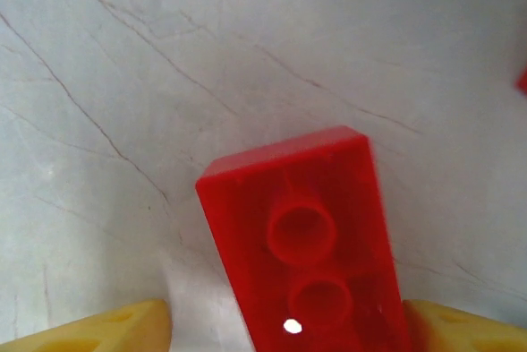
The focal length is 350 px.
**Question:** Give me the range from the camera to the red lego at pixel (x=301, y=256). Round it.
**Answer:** 7 centimeters

